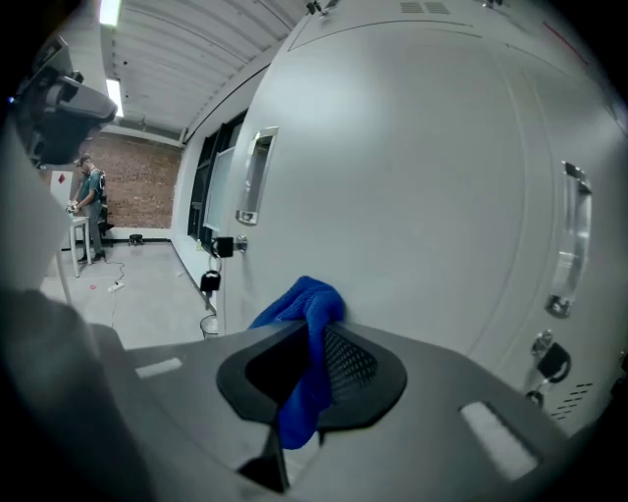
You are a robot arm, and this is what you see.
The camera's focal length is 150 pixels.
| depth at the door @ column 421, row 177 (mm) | 70 |
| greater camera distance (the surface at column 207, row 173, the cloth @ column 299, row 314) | surface at column 207, row 173 |
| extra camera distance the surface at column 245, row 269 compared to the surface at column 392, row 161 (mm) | 73 |
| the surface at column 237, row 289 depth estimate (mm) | 161 |
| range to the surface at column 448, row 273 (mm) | 65 |
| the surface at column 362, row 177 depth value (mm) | 88 |
